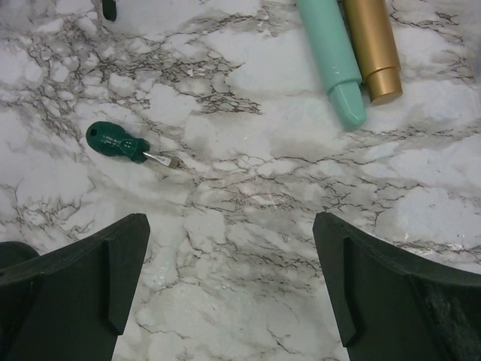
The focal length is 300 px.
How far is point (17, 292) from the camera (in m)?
0.063
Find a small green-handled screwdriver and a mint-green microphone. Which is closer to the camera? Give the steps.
Small green-handled screwdriver: at (120, 143), depth ≈ 28.3 cm
Mint-green microphone: at (331, 53), depth ≈ 24.5 cm
Compare the depths: 24.5 < 28.3
Answer: mint-green microphone
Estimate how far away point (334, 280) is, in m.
0.120
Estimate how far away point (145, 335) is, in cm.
27.4
